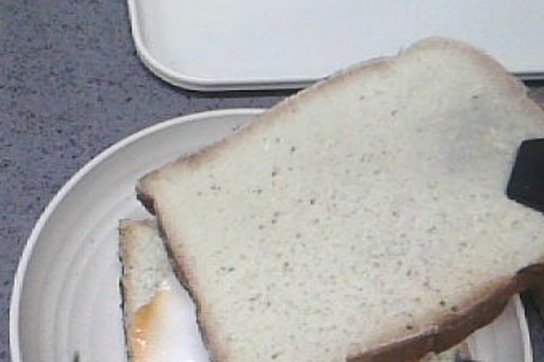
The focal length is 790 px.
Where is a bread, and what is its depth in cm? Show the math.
Position in the image: (346, 235)
Edge pixels: (298, 94), (438, 350)
Apparent size = √((438 - 298)² + (350 - 94)²) = 292 px
True size ≈ 10.1 cm
Depth = focal length · true size / apparent size = 790 · 10.1 / 292 = 27.3 cm
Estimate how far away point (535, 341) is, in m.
0.341
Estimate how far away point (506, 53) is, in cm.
44.1
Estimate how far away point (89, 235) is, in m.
0.324
